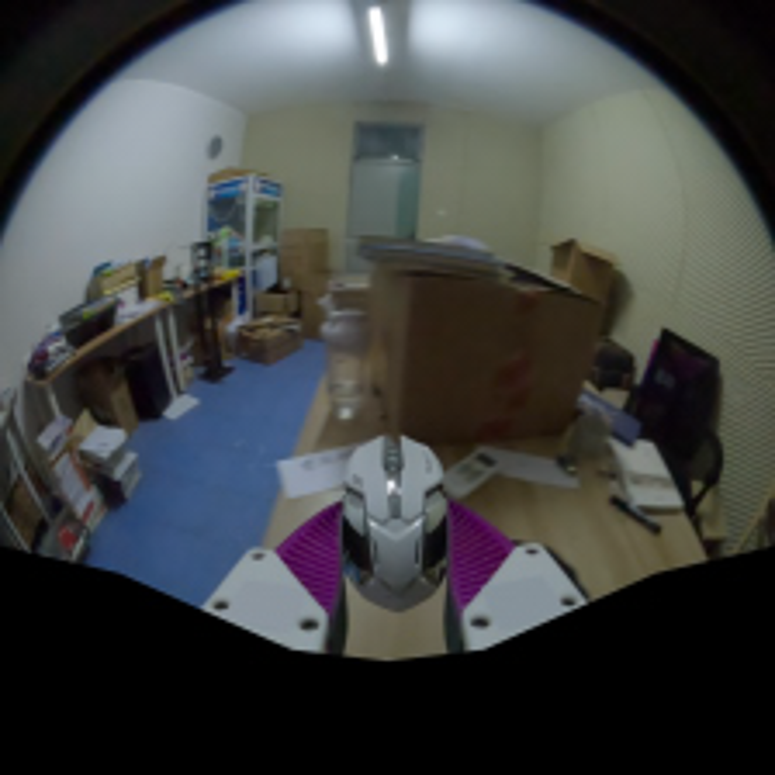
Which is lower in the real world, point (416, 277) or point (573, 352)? Point (573, 352)
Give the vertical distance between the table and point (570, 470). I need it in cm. 0.0 centimeters
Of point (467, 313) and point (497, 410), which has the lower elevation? Point (497, 410)
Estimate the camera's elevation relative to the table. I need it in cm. 36.1 centimeters
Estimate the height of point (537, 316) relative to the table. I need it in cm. 26.3 centimeters
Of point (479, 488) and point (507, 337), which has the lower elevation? Point (479, 488)
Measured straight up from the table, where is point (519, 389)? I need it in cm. 12.3 centimeters
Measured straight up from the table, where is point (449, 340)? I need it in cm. 21.1 centimeters
